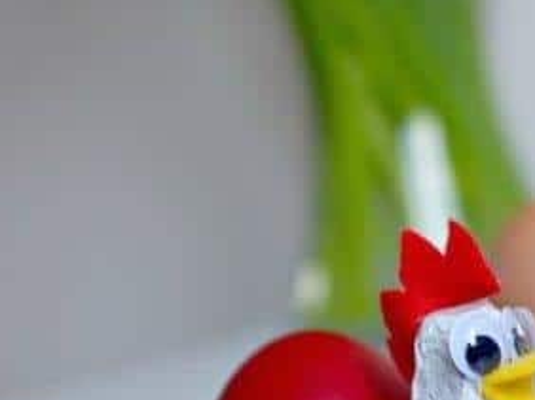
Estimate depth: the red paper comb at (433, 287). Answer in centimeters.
57.6 cm

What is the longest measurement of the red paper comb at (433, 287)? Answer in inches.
1.1 in

